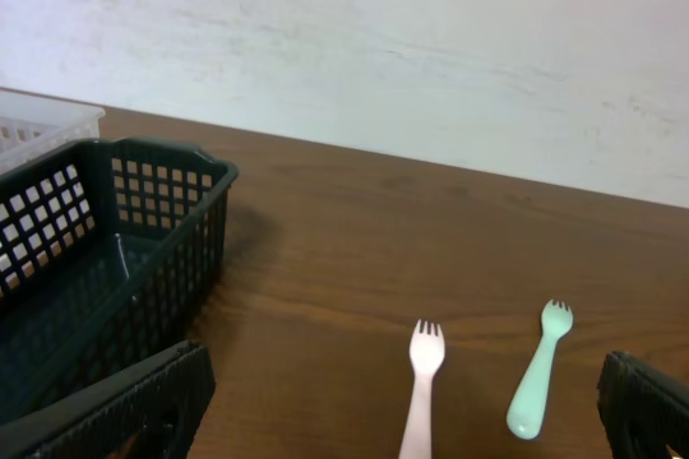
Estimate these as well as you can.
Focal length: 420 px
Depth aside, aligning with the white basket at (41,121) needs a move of 32.1 centimetres to the left and 0.6 centimetres up.
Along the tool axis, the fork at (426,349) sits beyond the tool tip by 17.0 centimetres.
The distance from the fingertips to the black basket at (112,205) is 35.0 centimetres.
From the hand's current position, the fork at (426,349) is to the right.
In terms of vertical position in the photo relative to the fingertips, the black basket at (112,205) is further up.
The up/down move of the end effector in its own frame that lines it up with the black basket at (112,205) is 5.4 centimetres down.
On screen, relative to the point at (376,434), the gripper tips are higher.
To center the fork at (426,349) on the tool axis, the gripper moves 1.7 centimetres to the right and 13.9 centimetres down.
